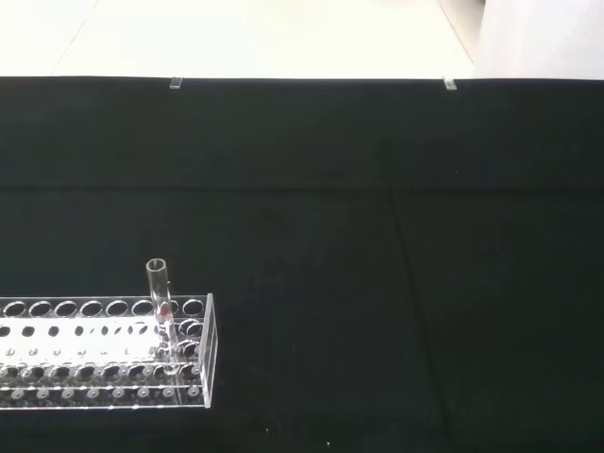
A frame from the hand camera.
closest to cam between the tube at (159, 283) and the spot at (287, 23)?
the tube at (159, 283)

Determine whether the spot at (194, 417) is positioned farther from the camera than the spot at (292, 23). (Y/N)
N

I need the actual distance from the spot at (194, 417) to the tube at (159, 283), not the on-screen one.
around 140 millimetres

